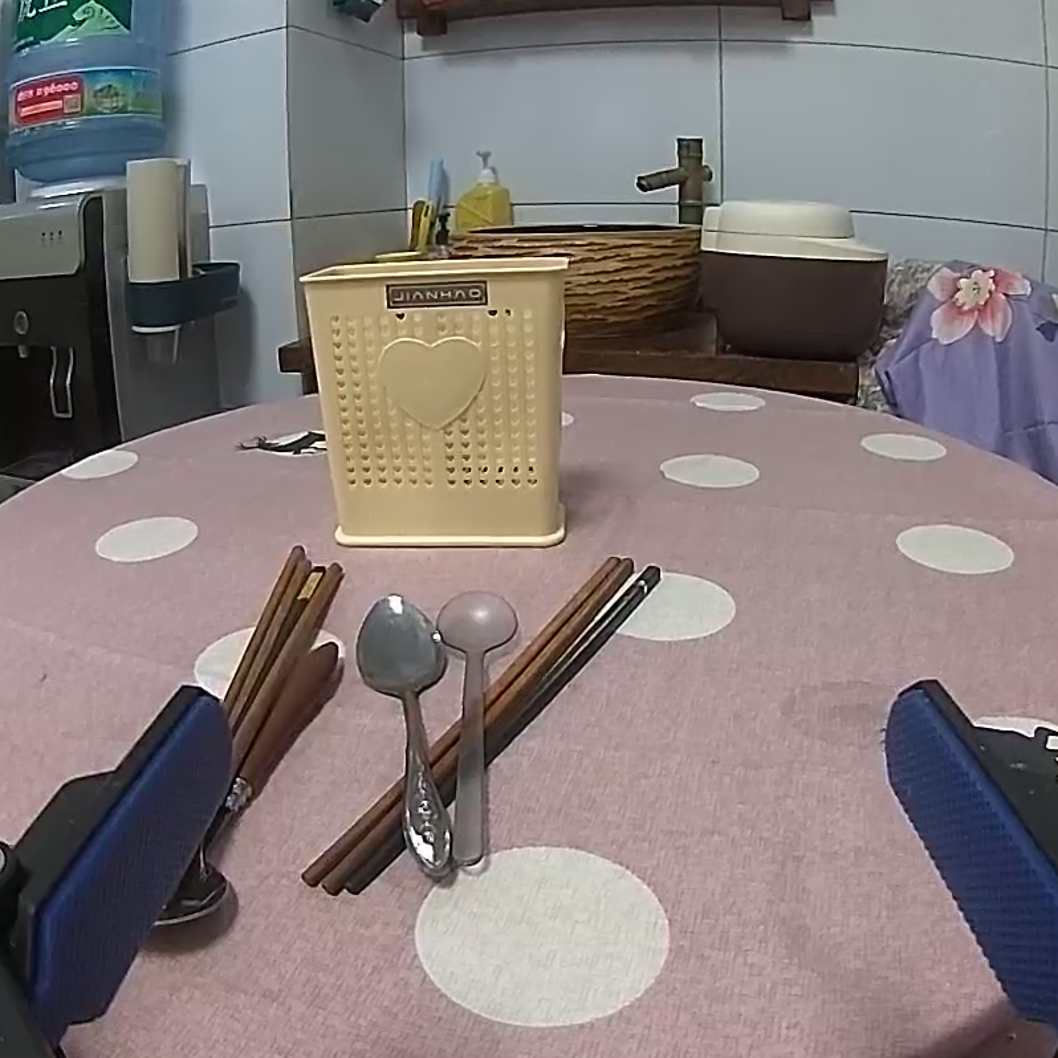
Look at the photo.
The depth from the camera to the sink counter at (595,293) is 1.038 meters.
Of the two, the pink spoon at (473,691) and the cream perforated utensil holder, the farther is the cream perforated utensil holder.
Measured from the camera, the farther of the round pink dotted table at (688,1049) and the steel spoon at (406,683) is the steel spoon.
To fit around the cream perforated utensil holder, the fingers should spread 0.130 meters.
